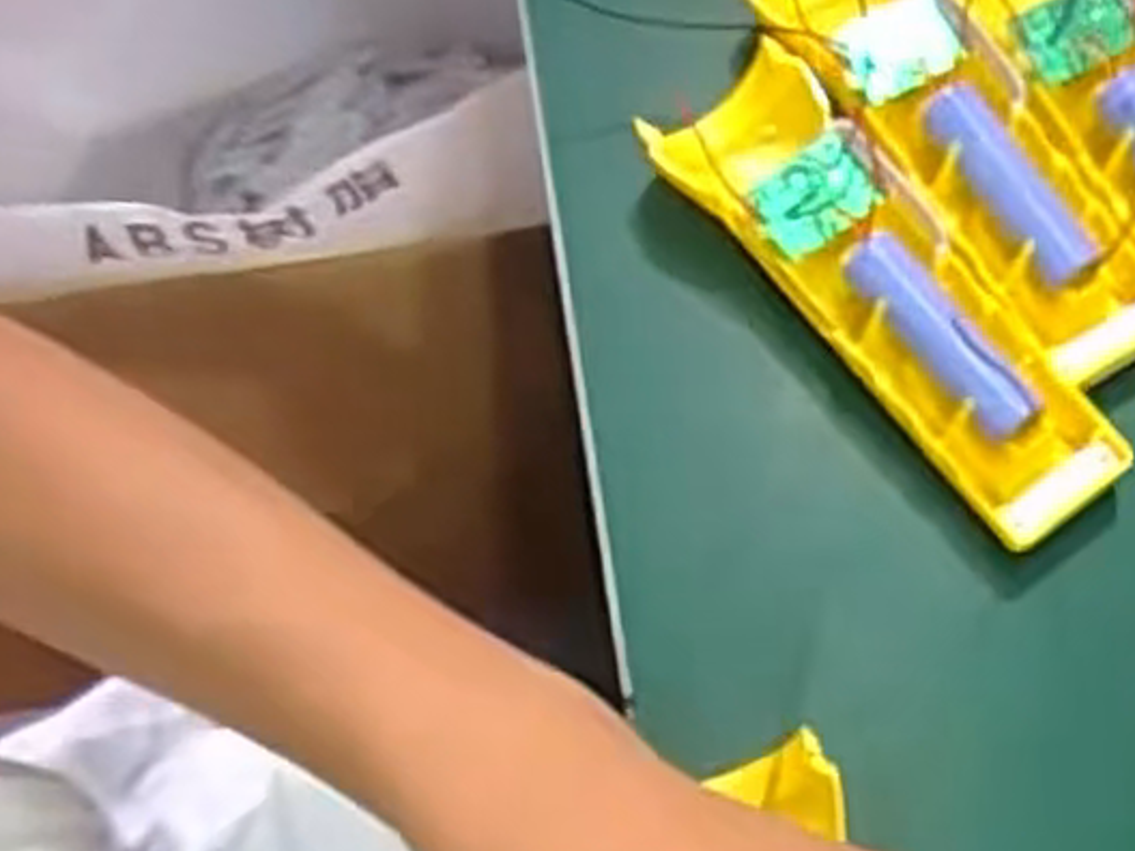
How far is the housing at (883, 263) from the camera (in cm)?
43.7
